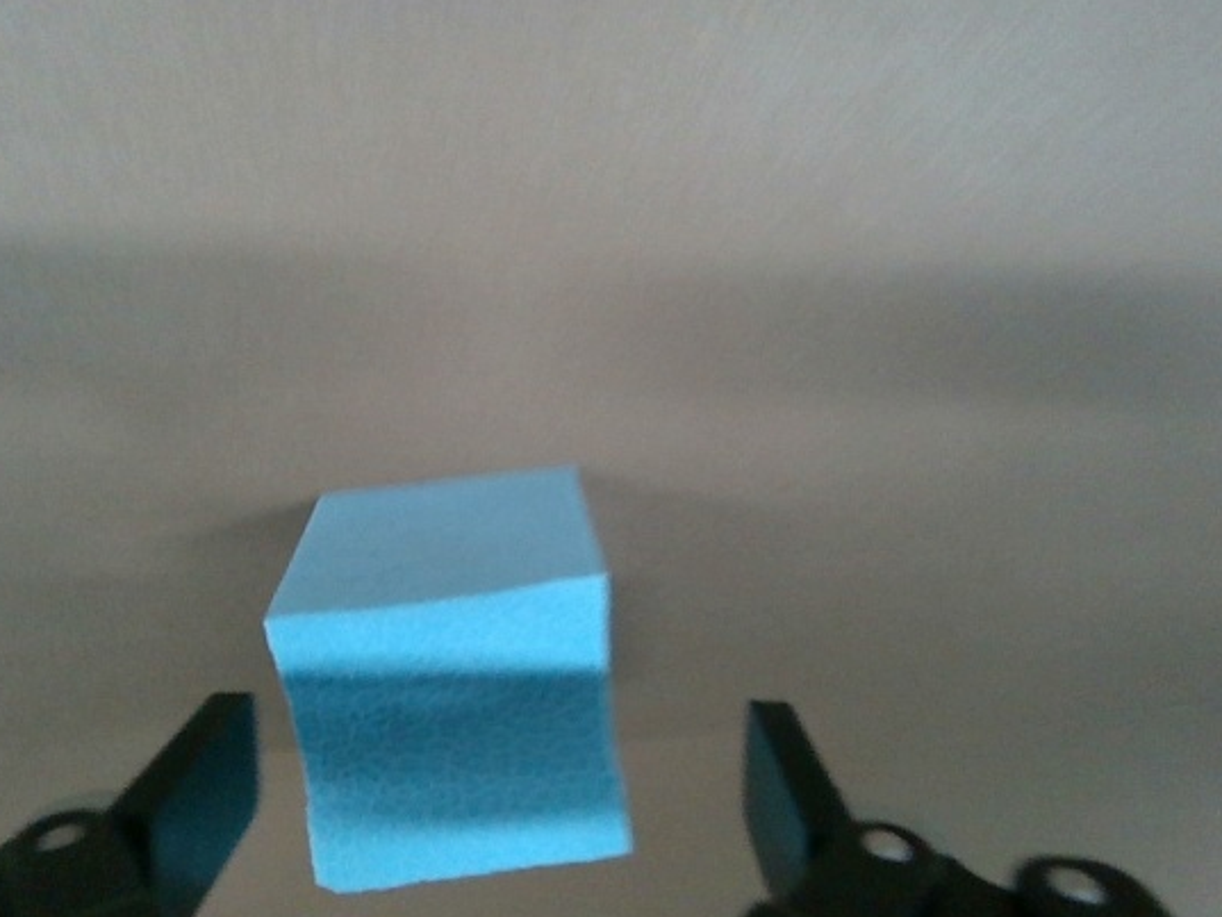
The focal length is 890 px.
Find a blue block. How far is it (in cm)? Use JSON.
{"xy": [438, 624], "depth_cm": 14.5}
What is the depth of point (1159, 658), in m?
0.223
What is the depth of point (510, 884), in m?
0.226
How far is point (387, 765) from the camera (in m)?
0.151
